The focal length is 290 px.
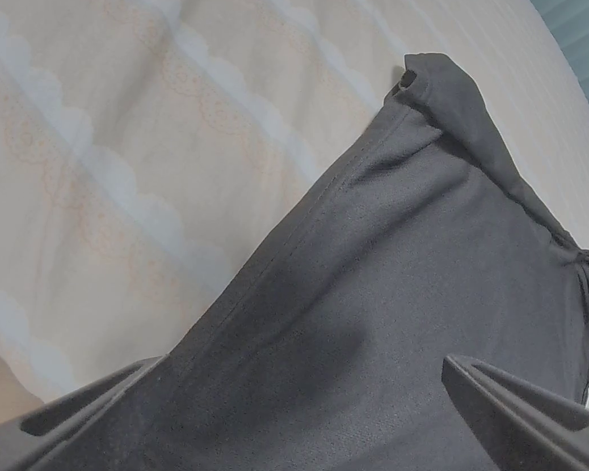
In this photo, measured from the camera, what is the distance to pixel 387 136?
0.176 metres

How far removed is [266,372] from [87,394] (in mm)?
80

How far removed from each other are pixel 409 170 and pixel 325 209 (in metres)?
0.072

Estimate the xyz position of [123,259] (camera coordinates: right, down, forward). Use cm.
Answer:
(-7.0, 1.1, 11.2)

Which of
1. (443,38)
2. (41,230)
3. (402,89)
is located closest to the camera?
(41,230)

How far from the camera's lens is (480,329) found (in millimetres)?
196

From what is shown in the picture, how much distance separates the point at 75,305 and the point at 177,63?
4.81 inches

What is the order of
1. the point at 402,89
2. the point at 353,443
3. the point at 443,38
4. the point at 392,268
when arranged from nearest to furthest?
the point at 353,443, the point at 392,268, the point at 402,89, the point at 443,38

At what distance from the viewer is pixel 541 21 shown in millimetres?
651

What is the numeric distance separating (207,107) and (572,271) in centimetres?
48.1

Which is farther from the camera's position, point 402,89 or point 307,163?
point 402,89

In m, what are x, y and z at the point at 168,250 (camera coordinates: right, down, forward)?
(-0.054, 0.007, 0.121)

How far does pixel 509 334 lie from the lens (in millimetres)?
213

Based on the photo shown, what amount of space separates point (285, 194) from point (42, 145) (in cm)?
11.4

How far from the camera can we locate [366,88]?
18.4cm

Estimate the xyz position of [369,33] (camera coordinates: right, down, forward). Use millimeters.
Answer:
(57, -158, 196)

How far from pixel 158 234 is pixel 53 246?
4.4 centimetres

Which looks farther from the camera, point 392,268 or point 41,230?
point 392,268

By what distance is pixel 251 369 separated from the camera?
4.91 inches

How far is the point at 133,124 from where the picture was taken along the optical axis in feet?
0.388

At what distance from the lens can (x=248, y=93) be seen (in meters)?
0.145

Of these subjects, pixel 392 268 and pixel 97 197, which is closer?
pixel 97 197

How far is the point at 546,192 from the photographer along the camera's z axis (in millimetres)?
311
